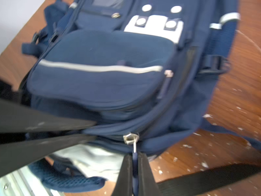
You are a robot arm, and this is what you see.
lateral correction for the silver slider @ 129,137	right by 0.2 cm
the silver slider @ 129,137 depth	11.1 cm
tool-frame up/down offset to the silver slider @ 129,137	up by 0.4 cm
